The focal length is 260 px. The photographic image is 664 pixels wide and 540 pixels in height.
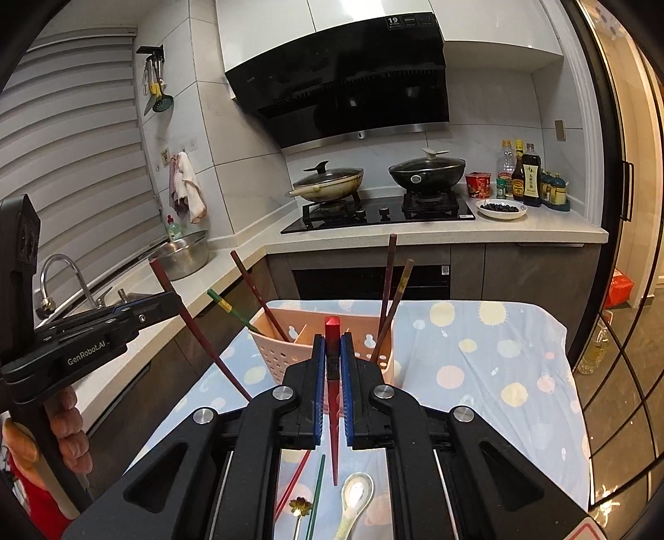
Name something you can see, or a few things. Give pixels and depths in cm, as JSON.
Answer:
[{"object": "red chopstick", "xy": [332, 374], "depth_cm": 12.0}, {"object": "pink holder", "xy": [274, 357], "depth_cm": 33.7}, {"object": "white spoon", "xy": [356, 497], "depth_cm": 22.4}]

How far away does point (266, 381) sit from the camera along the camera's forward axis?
427 millimetres

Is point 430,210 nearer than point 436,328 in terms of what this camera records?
No

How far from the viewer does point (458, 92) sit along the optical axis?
0.908 m

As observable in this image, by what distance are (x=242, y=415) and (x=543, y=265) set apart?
3.124 feet

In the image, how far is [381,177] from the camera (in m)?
1.267

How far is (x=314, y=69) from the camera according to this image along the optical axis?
0.769m

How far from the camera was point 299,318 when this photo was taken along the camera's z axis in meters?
0.362

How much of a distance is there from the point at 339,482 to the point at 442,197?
1.015 metres

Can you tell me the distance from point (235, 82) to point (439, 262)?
1137 millimetres

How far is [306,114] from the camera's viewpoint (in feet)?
3.496

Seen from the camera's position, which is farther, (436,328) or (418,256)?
(418,256)

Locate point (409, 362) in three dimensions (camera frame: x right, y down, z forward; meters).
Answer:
(0.129, 0.142, 0.412)

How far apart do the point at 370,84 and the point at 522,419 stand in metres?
1.201

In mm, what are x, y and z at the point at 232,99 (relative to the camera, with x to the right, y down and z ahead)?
(-467, -832, 906)

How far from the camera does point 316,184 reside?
0.990 meters

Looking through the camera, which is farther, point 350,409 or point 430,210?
point 430,210

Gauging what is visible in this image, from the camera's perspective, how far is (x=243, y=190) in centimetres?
105.4
